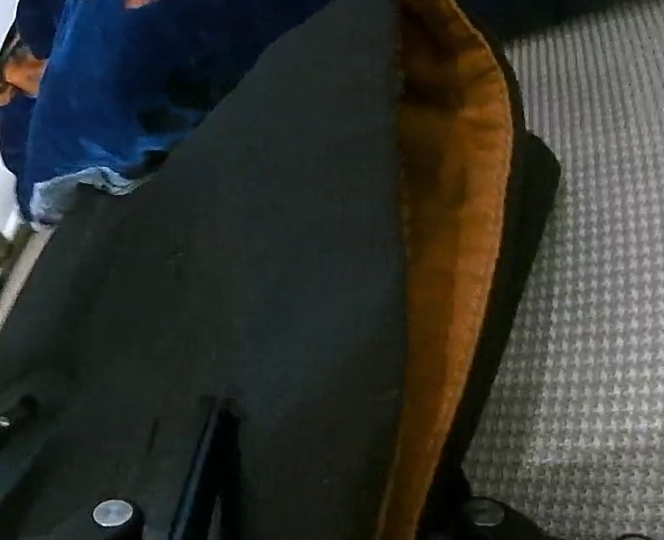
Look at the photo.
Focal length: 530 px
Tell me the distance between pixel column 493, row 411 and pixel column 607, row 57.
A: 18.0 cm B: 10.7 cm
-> B
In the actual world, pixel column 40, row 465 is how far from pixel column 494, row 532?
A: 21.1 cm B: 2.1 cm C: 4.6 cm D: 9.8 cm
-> A
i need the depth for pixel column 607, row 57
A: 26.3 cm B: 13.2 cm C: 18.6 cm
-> B
